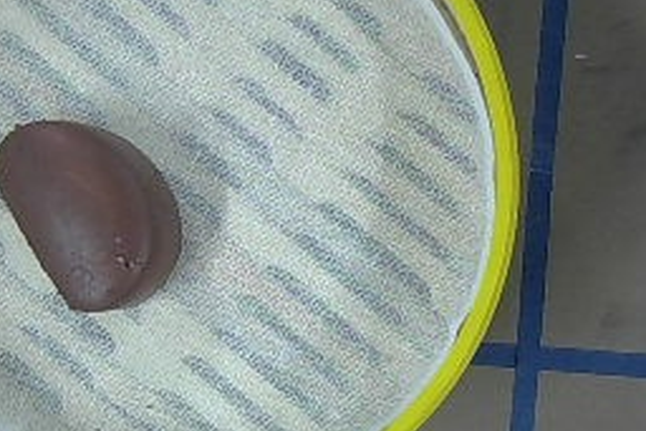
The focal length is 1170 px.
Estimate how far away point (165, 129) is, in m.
0.39
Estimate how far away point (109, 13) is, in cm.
39.0
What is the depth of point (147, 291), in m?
0.38
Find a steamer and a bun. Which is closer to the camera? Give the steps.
Steamer: pixel (283, 333), depth ≈ 40.4 cm
Bun: pixel (89, 212), depth ≈ 35.8 cm
Depths: 35.8 < 40.4
Closer: bun
